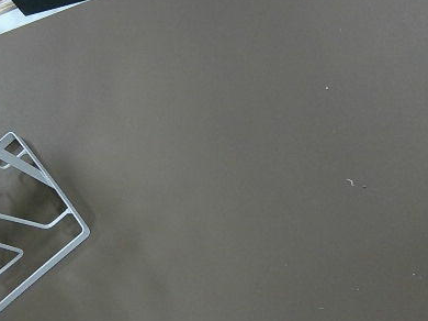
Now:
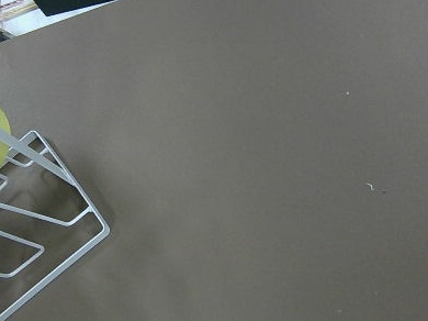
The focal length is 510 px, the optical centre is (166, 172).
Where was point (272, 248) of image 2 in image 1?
[253, 247]
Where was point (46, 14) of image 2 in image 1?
[25, 14]
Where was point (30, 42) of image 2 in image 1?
[6, 42]
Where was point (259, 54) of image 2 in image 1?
[238, 50]
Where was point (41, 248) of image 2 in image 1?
[20, 252]
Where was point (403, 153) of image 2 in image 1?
[383, 147]
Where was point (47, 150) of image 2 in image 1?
[25, 151]
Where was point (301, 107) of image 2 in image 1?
[280, 103]
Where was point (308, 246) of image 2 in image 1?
[289, 244]
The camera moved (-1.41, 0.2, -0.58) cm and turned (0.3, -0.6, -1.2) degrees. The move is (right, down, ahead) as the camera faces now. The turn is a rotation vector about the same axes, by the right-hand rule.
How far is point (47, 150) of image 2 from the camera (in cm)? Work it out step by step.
In image 1: (25, 151)
Lens distortion: small
Corrected for the turn = (25, 151) rotated by (-0.3, 0.6, 1.2) degrees = (31, 151)
Parallax in x = 31 − 47 = -16 px
Pixels from centre = 31 − 166 = -135 px
Depth = (focal length × move right − pixels from centre × move ahead) / parallax = (510 × (-1.41) − (-135) × (-0.58)) / (-16) = (-719.1 − 78.3) / (-16) = -797.4 / (-16) = 49.8 cm
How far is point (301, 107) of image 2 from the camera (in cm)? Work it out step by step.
In image 1: (280, 103)
Lens distortion: small
Corrected for the turn = (280, 103) rotated by (-0.3, 0.6, 1.2) degrees = (287, 108)
Parallax in x = 287 − 301 = -14 px
Pixels from centre = 287 − 166 = 121 px
Depth = (focal length × move right − pixels from centre × move ahead) / parallax = (510 × (-1.41) − 121 × (-0.58)) / (-14) = (-719.1 − (-70.18)) / (-14) = -648.92 / (-14) = 46.4 cm
